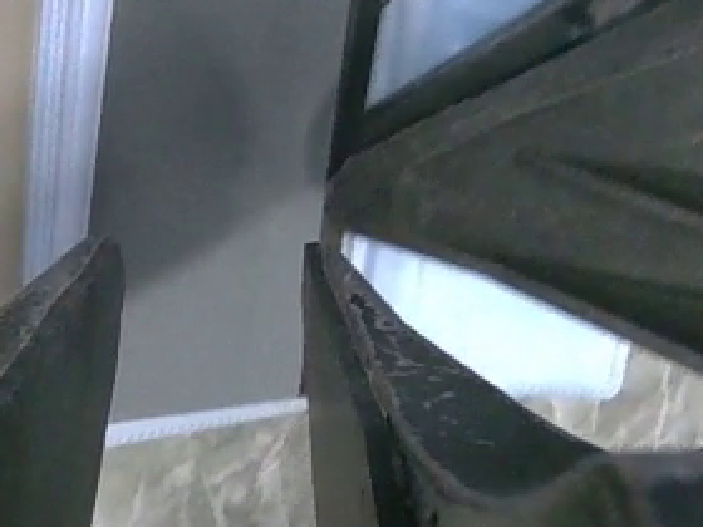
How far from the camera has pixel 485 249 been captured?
0.172 metres

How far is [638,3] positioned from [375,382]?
105 mm

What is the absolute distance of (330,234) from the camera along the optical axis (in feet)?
0.644

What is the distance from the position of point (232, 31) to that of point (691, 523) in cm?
15.6

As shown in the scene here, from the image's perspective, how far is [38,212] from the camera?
174 mm

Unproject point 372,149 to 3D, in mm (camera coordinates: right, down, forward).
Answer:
(3, -20, 172)

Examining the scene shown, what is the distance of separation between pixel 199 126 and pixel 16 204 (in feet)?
0.119

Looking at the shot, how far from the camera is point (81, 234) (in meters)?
0.179

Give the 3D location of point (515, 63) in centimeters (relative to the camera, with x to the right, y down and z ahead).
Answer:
(2.9, -3.5, 17.5)

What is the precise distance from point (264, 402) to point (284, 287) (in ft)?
0.089

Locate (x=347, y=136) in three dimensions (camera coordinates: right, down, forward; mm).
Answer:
(-1, -25, 195)

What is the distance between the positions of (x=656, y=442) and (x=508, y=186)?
14.5 centimetres

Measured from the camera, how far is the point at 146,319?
0.191 meters

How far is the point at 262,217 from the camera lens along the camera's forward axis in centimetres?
19.4

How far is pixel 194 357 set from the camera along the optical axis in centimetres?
20.0

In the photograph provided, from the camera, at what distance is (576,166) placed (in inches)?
6.33

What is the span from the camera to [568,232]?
0.167 metres
